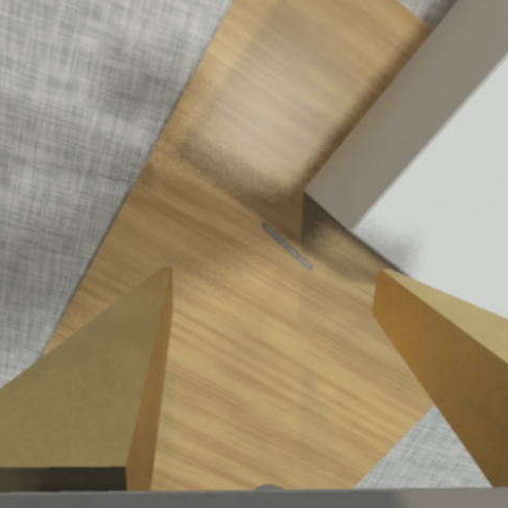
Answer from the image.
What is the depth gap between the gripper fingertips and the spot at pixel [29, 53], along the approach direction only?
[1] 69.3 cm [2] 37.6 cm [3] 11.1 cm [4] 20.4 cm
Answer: 3
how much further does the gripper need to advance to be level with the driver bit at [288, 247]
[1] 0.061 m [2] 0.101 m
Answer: 2
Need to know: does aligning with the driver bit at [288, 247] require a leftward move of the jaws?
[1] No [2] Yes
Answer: 1
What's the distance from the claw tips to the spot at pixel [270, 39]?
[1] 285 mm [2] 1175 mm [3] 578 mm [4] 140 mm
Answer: 4
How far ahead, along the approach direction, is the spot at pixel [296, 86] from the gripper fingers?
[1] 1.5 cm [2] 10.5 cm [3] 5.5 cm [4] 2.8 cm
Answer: 2
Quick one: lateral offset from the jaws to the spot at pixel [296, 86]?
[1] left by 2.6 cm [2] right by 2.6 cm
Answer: 2
